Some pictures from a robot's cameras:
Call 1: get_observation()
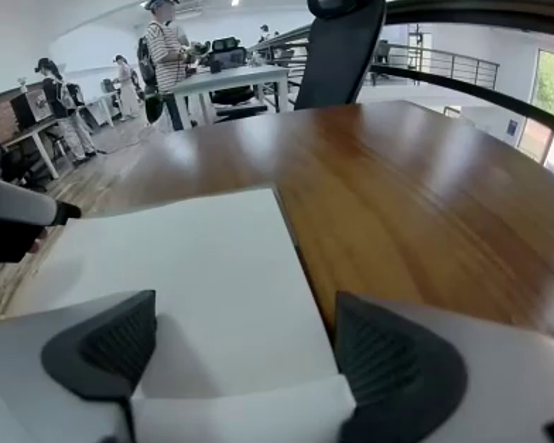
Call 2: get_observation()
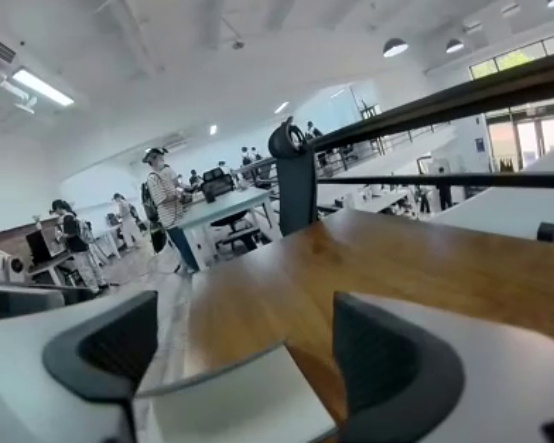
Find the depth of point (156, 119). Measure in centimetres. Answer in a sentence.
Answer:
It's roughly 329.3 cm from the lens.
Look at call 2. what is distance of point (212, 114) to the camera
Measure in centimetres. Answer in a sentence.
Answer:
It's roughly 366.1 cm from the lens.
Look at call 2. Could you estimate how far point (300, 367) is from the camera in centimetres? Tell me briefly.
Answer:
Around 27.2 cm.
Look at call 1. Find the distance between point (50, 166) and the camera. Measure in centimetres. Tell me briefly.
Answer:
Maybe 174.8 cm.
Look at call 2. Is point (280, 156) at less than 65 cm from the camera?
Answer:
no
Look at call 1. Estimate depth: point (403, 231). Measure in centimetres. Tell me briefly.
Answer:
Approximately 15.5 cm.
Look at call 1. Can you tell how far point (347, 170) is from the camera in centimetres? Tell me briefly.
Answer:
Maybe 22.2 cm.
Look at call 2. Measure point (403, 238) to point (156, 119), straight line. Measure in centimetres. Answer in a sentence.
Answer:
The distance is about 426.3 cm.
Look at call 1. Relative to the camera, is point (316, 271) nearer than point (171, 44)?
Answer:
yes
